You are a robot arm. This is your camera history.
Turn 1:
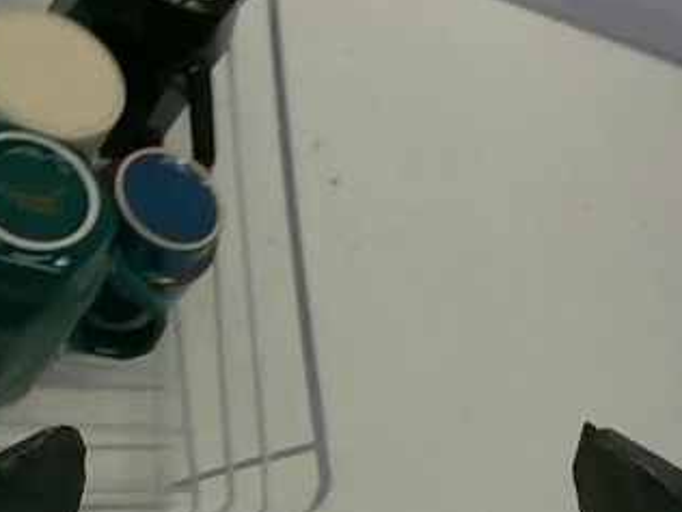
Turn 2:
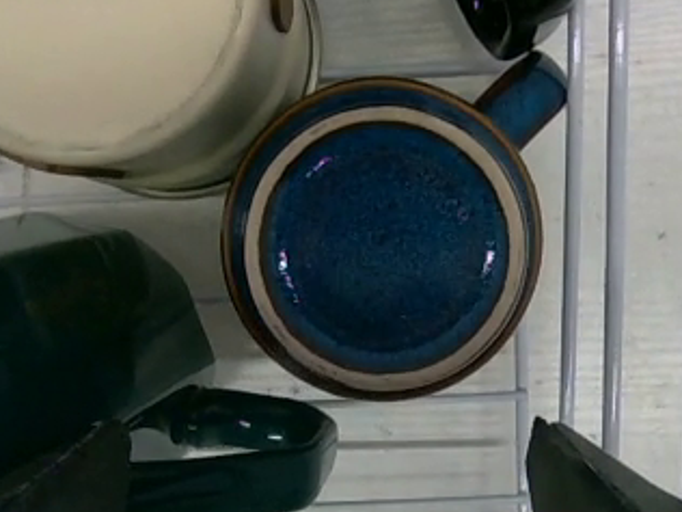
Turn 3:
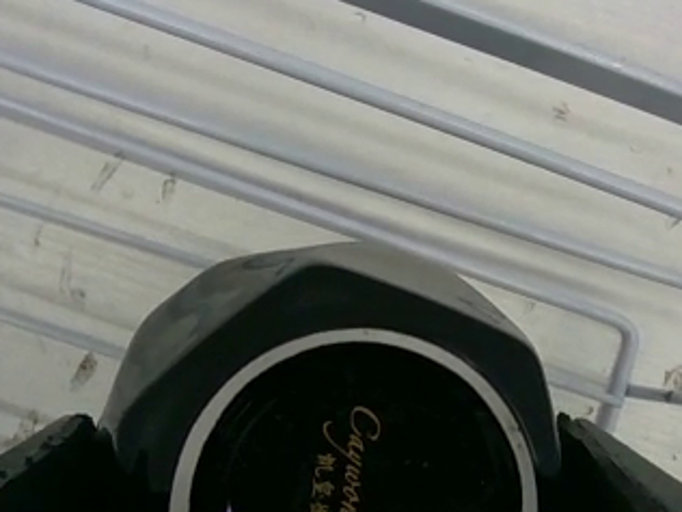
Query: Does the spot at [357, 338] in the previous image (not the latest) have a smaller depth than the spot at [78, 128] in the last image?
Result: yes
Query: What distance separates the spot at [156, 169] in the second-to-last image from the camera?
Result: 163 millimetres
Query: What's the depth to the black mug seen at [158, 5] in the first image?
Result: 385 millimetres
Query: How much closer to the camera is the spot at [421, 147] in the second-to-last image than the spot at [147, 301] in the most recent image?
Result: 79 millimetres
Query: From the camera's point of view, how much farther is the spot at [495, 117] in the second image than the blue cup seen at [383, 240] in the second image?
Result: 24 millimetres
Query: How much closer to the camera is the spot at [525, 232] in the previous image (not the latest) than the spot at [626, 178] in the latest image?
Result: 88 millimetres
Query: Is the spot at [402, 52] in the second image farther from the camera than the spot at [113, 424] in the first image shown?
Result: no
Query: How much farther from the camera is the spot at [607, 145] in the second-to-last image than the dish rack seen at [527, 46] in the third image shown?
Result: 109 millimetres
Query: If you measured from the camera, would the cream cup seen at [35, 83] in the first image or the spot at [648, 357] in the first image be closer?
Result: the cream cup seen at [35, 83] in the first image
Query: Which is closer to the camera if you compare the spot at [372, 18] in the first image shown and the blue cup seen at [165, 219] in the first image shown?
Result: the blue cup seen at [165, 219] in the first image shown
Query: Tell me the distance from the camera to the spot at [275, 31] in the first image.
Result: 581 millimetres
